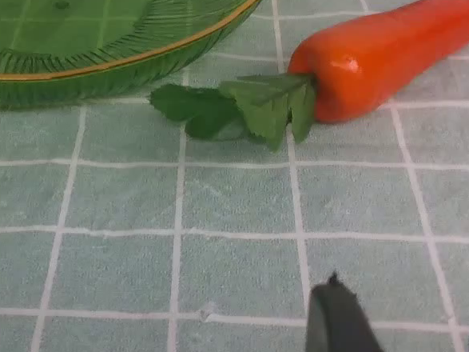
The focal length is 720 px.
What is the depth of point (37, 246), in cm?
28.8
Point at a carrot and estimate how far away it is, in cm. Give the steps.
Location: (366, 56)
Edges: (327, 28), (358, 116)
Apparent span = sqrt((358 - 327)**2 + (116 - 28)**2) = 93 px
Real span ~ 4.1 cm
Distance = focal length * real span / apparent span = 720 * 4.1 / 93 = 31.7 cm
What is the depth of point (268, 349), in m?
0.247
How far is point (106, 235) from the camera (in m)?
0.290
